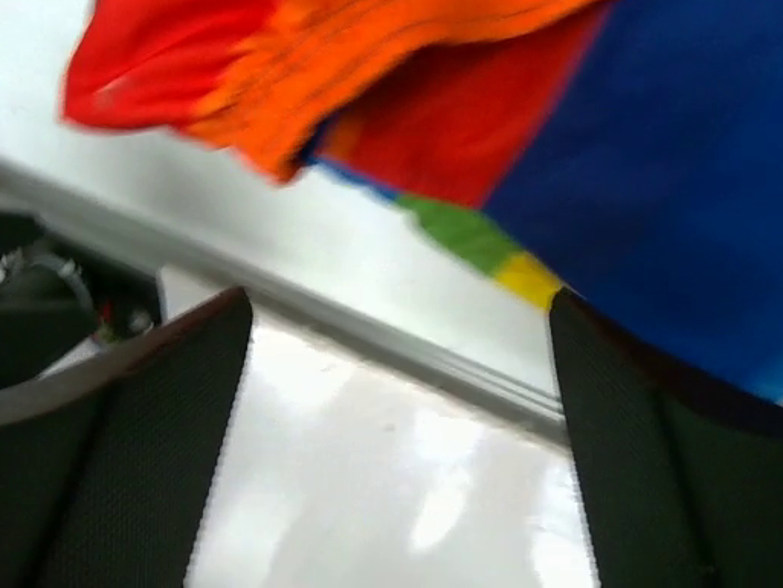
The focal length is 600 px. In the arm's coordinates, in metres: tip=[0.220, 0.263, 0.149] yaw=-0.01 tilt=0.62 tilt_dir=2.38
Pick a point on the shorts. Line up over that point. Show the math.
Shorts: pixel (577, 22)
Spot straight below the gripper: (551, 147)
Error right in the image ≈ 0.005 m
Error up in the image ≈ 0.050 m
Image right, in the arm's axes = (cos(yaw), sin(yaw)) = (cos(-0.01), sin(-0.01)) = (1.000, -0.010)
Image up, in the arm's axes = (-sin(yaw), cos(yaw)) = (0.010, 1.000)
Move = error right × image right + error up × image up = 0.005 × (1.000, -0.010) + 0.050 × (0.010, 1.000) = (0.005, 0.050) m
Target = tip + move = (0.220, 0.263) + (0.005, 0.050) = (0.225, 0.313) m
Distance to move = √(0.005² + 0.050²) = 0.050 m
Already lined up (within 0.02 m)? 0.050 ≥ 0.02, so no
